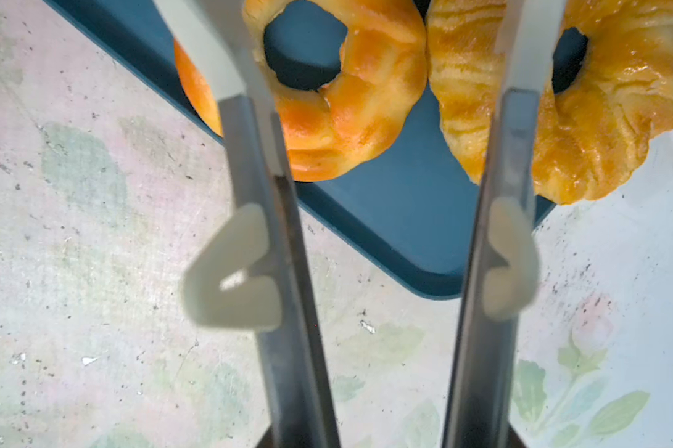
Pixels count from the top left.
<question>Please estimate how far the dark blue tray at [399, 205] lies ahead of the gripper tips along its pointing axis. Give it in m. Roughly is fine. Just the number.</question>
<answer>0.14</answer>
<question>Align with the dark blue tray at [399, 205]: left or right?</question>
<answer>right</answer>
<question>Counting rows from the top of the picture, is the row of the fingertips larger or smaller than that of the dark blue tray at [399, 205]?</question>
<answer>larger</answer>
